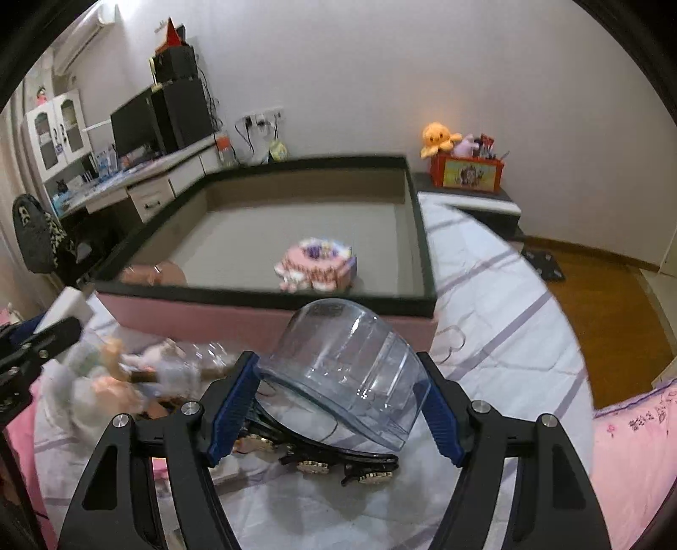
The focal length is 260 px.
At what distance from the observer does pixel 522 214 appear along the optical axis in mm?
1193

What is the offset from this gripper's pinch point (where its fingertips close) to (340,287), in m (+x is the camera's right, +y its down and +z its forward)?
(0.004, -0.038, 0.045)

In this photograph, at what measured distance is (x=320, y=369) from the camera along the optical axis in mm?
77

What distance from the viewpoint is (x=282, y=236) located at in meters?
0.261

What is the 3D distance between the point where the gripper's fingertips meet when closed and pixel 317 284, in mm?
56

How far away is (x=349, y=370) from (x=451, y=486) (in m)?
0.090

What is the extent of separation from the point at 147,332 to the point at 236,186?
0.227 meters

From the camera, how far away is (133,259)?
0.693 ft

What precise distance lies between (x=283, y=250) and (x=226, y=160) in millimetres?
1257

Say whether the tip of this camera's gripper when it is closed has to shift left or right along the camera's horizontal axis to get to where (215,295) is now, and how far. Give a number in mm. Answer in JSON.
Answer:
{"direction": "left", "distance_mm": 64}

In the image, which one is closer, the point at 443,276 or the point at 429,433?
the point at 429,433

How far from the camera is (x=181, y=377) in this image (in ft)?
0.359

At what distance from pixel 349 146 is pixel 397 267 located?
47.18 inches

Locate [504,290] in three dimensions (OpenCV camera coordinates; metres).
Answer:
(0.137, 0.000, 0.176)

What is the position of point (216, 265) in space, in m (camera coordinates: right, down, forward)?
(-0.115, -0.024, 0.238)

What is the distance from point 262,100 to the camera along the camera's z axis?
1036 mm

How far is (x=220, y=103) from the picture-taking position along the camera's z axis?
41.29 inches

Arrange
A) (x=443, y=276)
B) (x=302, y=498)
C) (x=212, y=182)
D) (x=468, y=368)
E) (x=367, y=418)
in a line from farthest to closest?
(x=212, y=182) → (x=443, y=276) → (x=468, y=368) → (x=302, y=498) → (x=367, y=418)

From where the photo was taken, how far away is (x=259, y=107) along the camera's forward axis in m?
1.069

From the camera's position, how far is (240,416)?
82mm

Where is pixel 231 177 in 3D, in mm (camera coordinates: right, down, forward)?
(-139, -154, 315)

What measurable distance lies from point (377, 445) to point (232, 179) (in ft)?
1.136

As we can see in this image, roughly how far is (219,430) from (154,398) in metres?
0.074

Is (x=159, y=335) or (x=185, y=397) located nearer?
(x=185, y=397)

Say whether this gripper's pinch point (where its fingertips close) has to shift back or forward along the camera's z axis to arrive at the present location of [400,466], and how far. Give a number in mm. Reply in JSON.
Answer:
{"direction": "back", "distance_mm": 25}

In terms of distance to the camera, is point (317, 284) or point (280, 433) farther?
point (317, 284)

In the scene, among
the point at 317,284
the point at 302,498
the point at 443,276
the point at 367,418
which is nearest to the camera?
the point at 367,418
